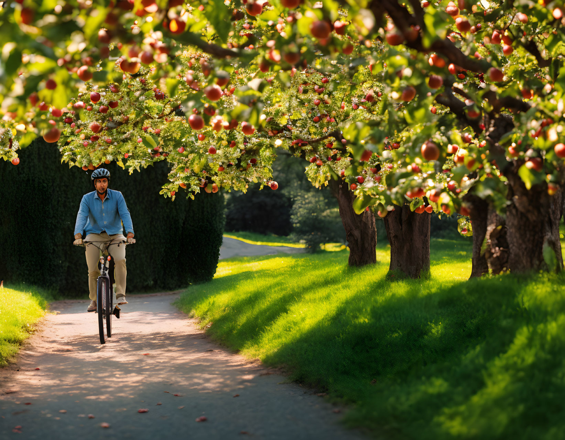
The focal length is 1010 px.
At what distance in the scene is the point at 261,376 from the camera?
10687 millimetres

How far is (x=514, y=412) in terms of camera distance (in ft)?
20.8

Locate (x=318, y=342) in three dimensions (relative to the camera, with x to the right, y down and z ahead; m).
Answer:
(0.40, 1.38, 11.36)

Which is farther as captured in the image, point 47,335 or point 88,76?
point 47,335

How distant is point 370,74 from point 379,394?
461 cm

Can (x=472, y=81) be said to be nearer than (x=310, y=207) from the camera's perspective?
Yes

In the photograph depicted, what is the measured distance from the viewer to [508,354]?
757 cm

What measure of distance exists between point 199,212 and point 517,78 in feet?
67.4

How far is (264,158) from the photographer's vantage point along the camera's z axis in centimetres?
1505

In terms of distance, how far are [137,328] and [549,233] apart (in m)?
9.17

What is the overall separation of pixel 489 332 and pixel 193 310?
11.9m

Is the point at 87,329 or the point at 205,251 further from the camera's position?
the point at 205,251

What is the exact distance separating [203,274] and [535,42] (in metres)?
20.4

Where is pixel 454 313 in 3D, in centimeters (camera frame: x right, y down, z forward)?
(178, 97, 1041)

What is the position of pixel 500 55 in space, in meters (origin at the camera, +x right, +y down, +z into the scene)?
(2.54, -1.91, 11.73)

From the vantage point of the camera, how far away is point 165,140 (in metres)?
15.1

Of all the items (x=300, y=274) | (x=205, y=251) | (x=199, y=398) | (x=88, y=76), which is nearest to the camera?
(x=88, y=76)

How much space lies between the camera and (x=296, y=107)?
13.2 meters

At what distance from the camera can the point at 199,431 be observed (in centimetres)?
743

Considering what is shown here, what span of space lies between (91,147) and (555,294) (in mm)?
7205

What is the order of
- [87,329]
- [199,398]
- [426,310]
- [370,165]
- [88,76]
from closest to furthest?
[88,76]
[199,398]
[426,310]
[370,165]
[87,329]

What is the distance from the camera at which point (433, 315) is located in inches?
420

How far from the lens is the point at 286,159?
4719cm
